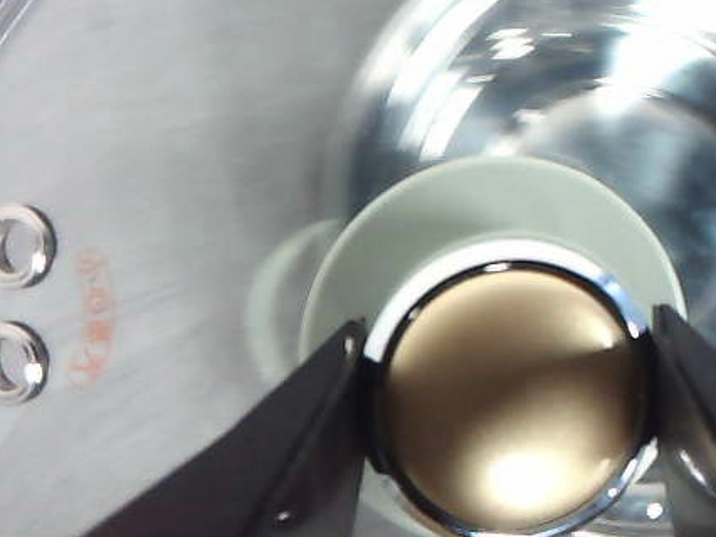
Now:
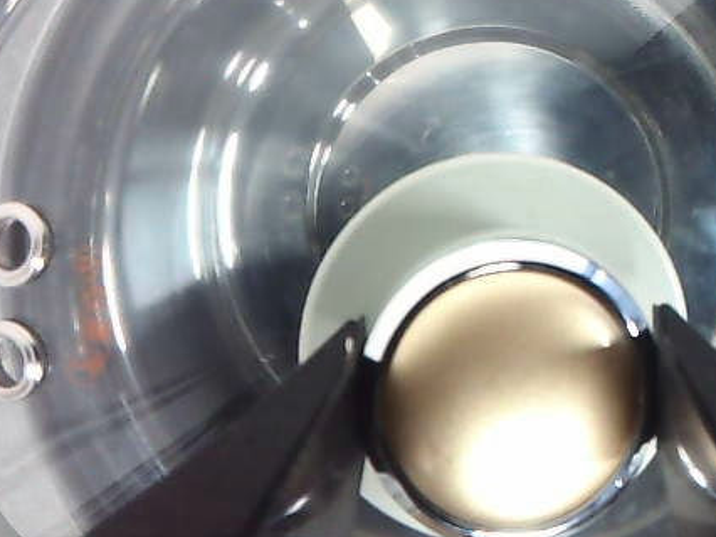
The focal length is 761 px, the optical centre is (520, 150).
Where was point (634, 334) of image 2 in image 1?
moved
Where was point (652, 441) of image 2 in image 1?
moved
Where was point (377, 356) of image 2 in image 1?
moved
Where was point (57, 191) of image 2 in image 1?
[381, 119]
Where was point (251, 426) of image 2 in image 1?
on the gripper
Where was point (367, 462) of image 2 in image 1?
moved
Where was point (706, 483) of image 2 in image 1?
on the gripper
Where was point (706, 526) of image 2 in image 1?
on the gripper
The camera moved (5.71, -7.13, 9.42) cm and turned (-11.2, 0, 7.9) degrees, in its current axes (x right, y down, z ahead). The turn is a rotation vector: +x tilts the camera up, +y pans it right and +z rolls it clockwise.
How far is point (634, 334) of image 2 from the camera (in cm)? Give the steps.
Same point in image 1: it moved, so can't triangulate
Depth by eye ≈ 12.0 cm
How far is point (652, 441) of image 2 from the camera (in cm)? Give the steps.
Same point in image 1: it moved, so can't triangulate
Depth by eye ≈ 11.6 cm
